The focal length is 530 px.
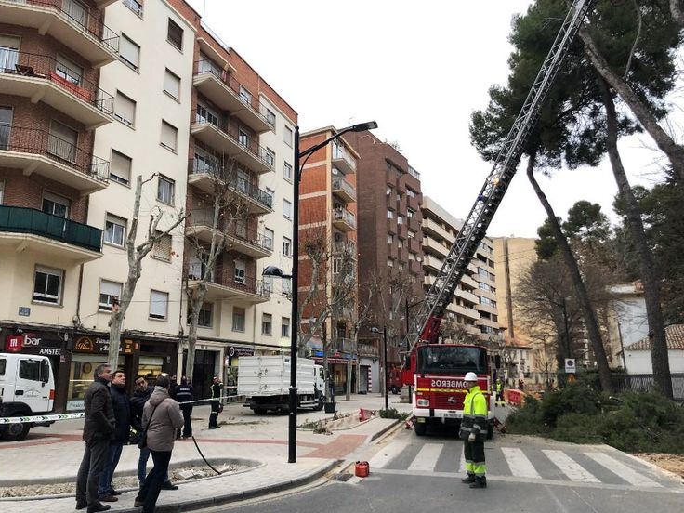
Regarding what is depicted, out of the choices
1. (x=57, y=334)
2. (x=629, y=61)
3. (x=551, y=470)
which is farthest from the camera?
(x=57, y=334)

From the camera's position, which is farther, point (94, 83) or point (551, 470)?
point (94, 83)

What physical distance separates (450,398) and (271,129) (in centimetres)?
2599

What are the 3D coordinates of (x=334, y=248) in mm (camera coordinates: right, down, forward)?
(-647, -643, 42965)

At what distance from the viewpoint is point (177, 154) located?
28.0m

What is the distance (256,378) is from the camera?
76.1 ft

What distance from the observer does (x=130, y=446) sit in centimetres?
1223

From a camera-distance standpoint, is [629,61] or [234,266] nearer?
[629,61]

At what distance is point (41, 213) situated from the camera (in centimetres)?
1916

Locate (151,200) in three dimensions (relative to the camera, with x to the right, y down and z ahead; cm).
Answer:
(-937, -277, 2595)

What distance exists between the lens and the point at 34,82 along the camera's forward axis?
1944cm

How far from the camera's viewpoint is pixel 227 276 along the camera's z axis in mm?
31530

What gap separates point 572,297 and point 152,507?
3433cm

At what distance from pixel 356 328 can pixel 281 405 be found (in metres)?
15.7

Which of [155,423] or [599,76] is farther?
[599,76]

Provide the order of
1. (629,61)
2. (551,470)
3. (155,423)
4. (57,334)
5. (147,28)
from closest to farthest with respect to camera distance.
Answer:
(155,423)
(551,470)
(629,61)
(57,334)
(147,28)

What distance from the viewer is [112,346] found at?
675 inches

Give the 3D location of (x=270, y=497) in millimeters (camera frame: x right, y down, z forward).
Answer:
(-1051, 3563, 7790)

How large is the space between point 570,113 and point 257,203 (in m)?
18.0

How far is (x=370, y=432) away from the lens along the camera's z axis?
15631 mm

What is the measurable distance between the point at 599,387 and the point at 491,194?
1544 centimetres

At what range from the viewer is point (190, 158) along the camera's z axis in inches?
1144

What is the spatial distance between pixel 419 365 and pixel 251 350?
19.6 m
